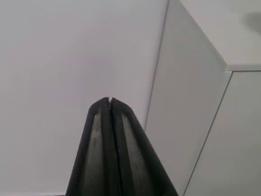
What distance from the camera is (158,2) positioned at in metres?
0.664

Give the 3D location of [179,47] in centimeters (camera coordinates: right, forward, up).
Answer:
(9.0, 58.4, 9.3)

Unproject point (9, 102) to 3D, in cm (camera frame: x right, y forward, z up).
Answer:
(-32.5, 76.3, -1.1)

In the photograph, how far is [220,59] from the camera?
0.428m

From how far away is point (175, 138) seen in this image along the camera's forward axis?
61.7cm

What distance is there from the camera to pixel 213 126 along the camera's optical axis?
45.8cm

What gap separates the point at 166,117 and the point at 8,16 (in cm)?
40.7

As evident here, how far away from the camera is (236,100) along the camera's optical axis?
434 mm

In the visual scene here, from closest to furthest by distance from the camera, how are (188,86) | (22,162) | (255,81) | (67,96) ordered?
(255,81) → (188,86) → (67,96) → (22,162)

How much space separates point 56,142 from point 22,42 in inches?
13.65

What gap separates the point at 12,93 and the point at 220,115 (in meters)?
0.531

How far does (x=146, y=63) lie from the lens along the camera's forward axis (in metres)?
0.757

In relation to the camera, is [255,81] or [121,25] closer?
[255,81]

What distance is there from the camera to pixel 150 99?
829 millimetres

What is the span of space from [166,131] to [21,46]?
38.4 cm

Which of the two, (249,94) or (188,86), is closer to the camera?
(249,94)

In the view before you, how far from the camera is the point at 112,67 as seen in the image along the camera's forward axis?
74.8 centimetres
